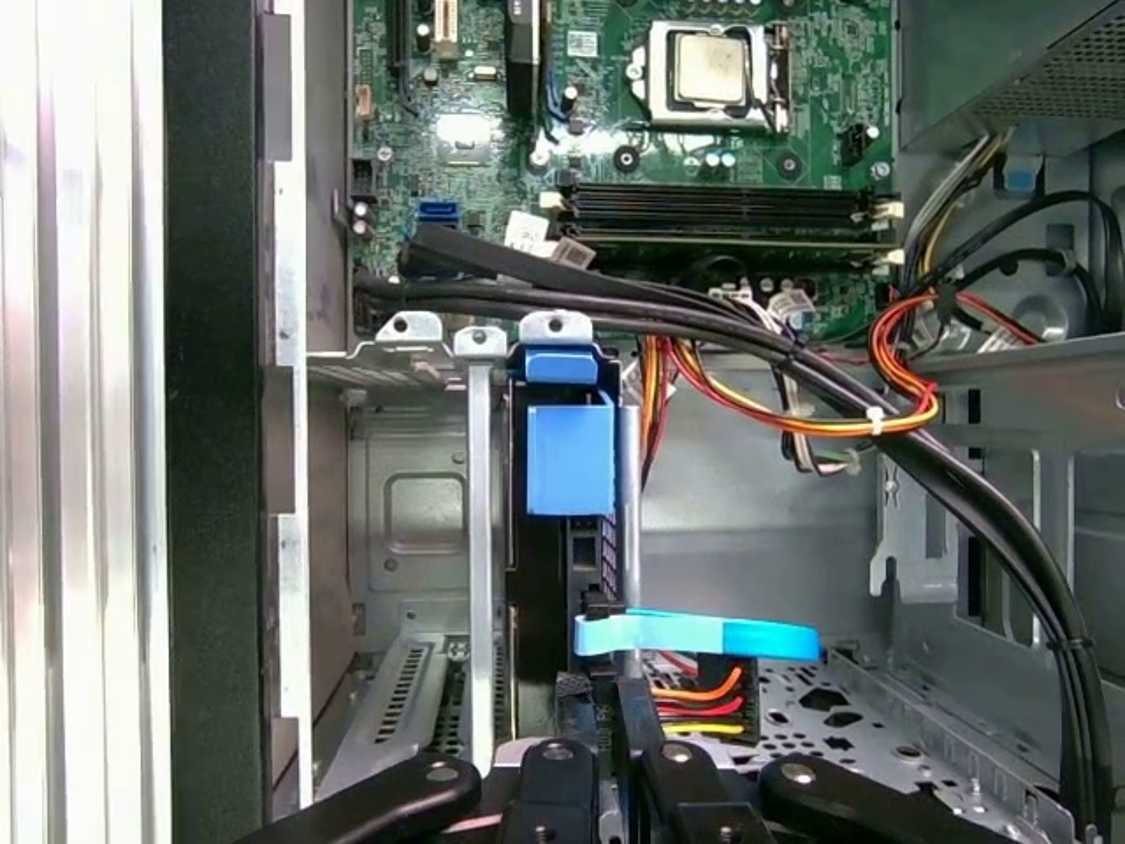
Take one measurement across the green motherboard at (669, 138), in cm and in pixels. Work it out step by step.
Physical span ≈ 24.6 cm
Edges: (352, 138), (892, 138)
Span in pixels = 892 - 352 = 540 px
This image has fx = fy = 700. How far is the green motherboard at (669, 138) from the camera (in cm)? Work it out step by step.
Depth = focal length · physical span / span in pixels = 700 · 24.6 / 540 = 31.9 cm
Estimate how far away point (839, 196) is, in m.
0.311
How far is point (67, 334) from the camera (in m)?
0.306
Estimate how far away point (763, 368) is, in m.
0.331
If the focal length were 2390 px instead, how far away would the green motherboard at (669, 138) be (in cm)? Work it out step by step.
Depth = focal length · physical span / span in pixels = 2390 · 24.6 / 540 = 108.9 cm
